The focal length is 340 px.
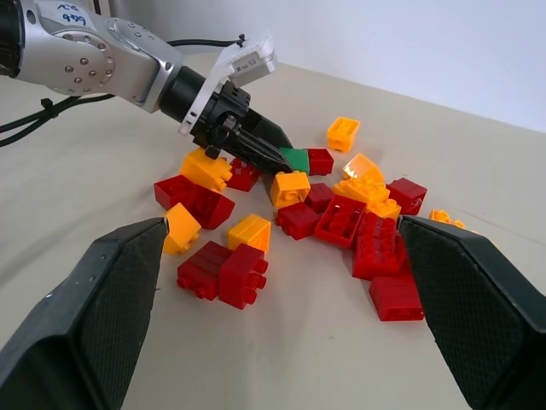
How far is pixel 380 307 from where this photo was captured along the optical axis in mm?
234

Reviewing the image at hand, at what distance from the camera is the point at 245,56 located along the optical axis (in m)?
0.276

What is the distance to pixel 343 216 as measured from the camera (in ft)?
0.961

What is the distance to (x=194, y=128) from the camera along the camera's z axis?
0.956ft

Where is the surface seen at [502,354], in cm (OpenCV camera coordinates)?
(4.3, 2.8, 6.1)

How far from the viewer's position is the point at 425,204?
0.360m

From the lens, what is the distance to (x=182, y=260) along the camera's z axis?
0.877 feet

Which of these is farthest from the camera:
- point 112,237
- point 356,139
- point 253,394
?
point 356,139

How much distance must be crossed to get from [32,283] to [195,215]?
0.421 ft

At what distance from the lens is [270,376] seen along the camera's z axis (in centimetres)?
19.7

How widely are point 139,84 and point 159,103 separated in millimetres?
24

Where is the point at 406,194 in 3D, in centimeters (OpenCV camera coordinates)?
(13.1, -0.9, 31.9)

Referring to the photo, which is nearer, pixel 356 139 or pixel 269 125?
pixel 269 125

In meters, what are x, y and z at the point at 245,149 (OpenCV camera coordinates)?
(-0.022, -0.050, 0.312)

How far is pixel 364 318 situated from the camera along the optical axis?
0.234 meters

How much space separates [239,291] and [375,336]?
95 millimetres

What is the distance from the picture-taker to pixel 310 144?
460 millimetres

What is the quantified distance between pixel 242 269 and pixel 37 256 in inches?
6.72

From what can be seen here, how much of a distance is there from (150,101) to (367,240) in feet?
0.705

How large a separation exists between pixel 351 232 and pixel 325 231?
0.023 metres

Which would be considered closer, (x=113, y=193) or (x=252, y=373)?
(x=252, y=373)

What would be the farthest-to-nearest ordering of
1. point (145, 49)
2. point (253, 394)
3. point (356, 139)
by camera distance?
point (356, 139) → point (145, 49) → point (253, 394)

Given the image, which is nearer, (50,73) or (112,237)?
(112,237)
